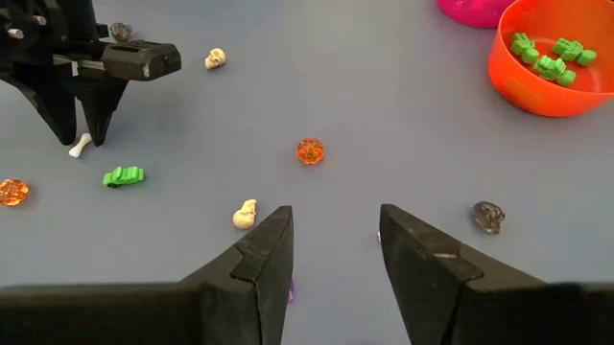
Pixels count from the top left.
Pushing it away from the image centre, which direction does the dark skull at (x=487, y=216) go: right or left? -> Right
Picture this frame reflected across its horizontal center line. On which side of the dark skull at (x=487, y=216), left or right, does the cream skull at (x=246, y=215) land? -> Left
